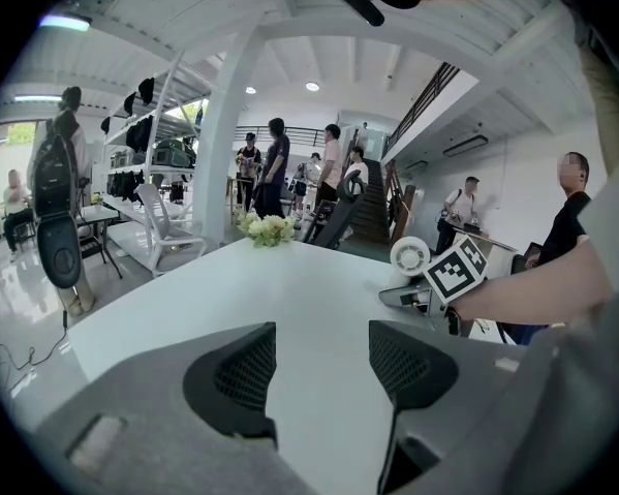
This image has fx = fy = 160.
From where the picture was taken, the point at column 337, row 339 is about 20.7 centimeters away.
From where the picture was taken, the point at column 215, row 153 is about 116.2 centimeters away.
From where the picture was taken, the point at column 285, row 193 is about 279.5 centimeters away.
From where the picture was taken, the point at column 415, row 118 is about 249.1 centimeters away.
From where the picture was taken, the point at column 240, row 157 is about 254.2 centimeters away.
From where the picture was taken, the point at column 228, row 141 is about 123.1 centimeters away.
